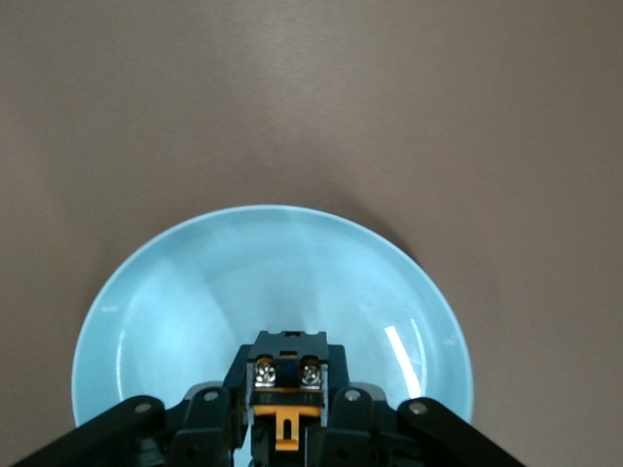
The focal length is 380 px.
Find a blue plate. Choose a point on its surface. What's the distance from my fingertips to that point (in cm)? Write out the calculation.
Where the fingertips would meet: pixel (290, 380), depth ≈ 16.4 cm
Blue plate: pixel (230, 274), depth ≈ 18.0 cm
Ahead = object depth − fingertip depth = 18.0 − 16.4 = 1.6 cm
Right of the fingertips ≈ -3.0 cm
Down from the fingertips ≈ -4.4 cm
Distance = √(ahead² + right² + down²) = √(1.6² + (-3.0)² + (-4.4)²) = 5.6 cm
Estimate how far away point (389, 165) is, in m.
0.18
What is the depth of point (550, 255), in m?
0.18
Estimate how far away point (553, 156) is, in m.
0.18
